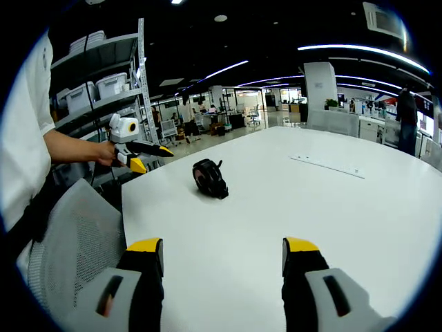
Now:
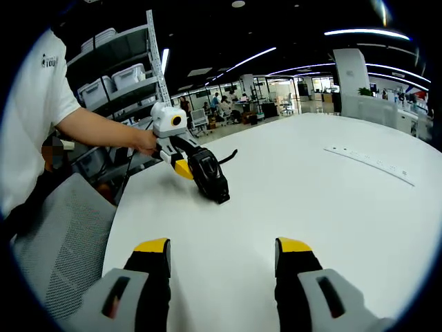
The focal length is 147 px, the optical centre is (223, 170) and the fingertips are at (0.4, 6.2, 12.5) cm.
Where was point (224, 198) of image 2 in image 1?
[225, 194]
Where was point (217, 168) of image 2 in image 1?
[219, 174]
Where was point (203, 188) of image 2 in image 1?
[208, 188]
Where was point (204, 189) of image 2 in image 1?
[209, 189]
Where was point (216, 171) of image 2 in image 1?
[219, 174]
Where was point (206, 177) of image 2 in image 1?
[212, 179]
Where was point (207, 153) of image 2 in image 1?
[209, 161]
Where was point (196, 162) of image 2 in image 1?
[204, 168]
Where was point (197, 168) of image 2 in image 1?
[204, 173]
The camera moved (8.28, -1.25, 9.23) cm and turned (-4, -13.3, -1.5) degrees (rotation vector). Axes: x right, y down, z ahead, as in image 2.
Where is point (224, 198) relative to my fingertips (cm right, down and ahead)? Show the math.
Same point in image 1: (225, 194)
Lens distortion: small
Without the rotation = (225, 194) rotated by (4, 13.3, 1.5) degrees = (259, 185)
Shift in x = 259 − 224 = 35 px
Pixels from centre = 259 − 223 = 36 px
Depth = (focal length × move right − pixels from centre × move ahead) / shift = (147 × 8.28 − 36 × 9.23) / 35 = (1217.16 − 332.28) / 35 = 884.88 / 35 = 25.3 cm
Right of the camera = (x − centre x) × depth / focal length = (224 − 223) × 25.3 / 147 = 0.2 cm
Down from the camera = (y − centre y) × depth / focal length = (198 − 170) × 25.3 / 147 = 4.8 cm
From the fingertips = (right, down, depth) − fingertips = (0.2, 4.8, 25.3) − (0.4, 6.2, 12.5) = (-0.2, -1.4, 12.8) cm
Between the fingers? no
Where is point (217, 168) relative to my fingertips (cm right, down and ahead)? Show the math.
Same point in image 1: (219, 174)
Lens distortion: small
Without the rotation = (219, 174) rotated by (4, 13.3, 1.5) degrees = (254, 164)
Shift in x = 254 − 217 = 37 px
Pixels from centre = 254 − 223 = 31 px
Depth = (focal length × move right − pixels from centre × move ahead) / shift = (147 × 8.28 − 31 × 9.23) / 37 = (1217.16 − 286.13) / 37 = 931.03 / 37 = 25.2 cm
Right of the camera = (x − centre x) × depth / focal length = (217 − 223) × 25.2 / 147 = -1.0 cm
Down from the camera = (y − centre y) × depth / focal length = (168 − 170) × 25.2 / 147 = -0.3 cm
From the fingertips = (right, down, depth) − fingertips = (-1.0, -0.3, 25.2) − (0.4, 6.2, 12.5) = (-1.4, -6.5, 12.7) cm
Between the fingers? no
